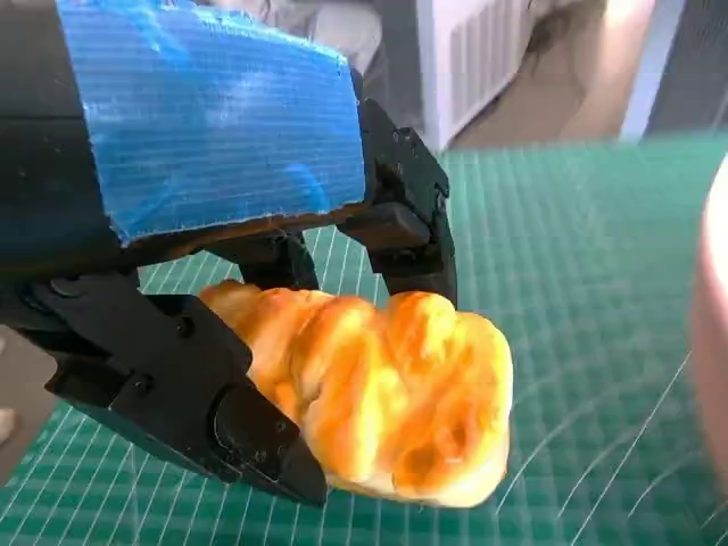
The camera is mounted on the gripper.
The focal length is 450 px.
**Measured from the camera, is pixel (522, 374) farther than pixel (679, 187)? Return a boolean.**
false

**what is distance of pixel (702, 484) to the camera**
approximately 0.149 metres

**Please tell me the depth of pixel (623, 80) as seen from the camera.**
approximately 1.663 metres

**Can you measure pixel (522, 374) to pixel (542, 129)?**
approximately 1.503 metres

